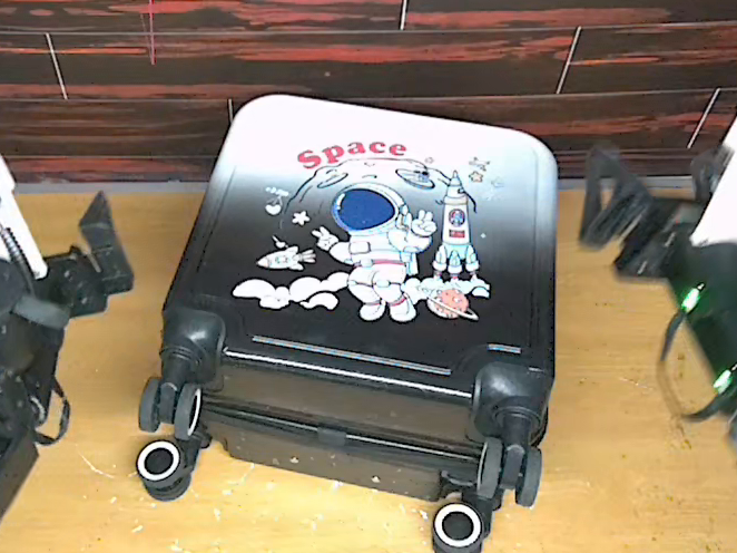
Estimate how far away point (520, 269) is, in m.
0.83
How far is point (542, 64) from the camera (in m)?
1.08
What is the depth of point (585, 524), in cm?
90.3
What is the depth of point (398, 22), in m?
1.02
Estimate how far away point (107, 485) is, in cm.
93.1
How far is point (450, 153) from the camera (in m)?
0.94
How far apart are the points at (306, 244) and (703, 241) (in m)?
0.40
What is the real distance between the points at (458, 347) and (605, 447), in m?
0.31
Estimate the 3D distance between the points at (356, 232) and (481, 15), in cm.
35.6
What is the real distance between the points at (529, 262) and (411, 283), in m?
0.13
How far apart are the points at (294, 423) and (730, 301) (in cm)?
43.0
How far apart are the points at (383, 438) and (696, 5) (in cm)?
67.4
